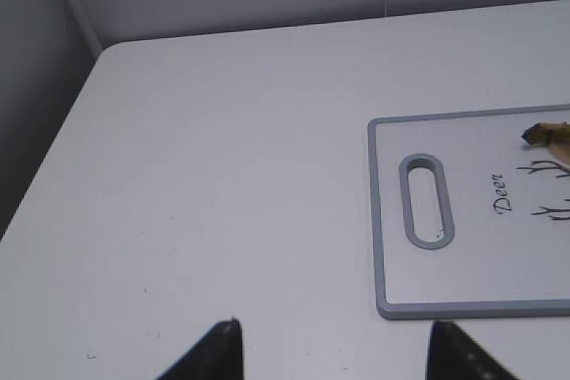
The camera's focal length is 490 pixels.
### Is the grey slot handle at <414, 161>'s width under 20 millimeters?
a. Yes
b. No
b

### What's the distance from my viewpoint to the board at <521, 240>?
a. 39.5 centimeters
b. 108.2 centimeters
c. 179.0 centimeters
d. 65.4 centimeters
a

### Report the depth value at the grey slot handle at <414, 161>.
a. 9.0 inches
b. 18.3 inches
b

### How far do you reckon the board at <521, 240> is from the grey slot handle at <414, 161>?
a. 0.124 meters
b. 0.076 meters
a

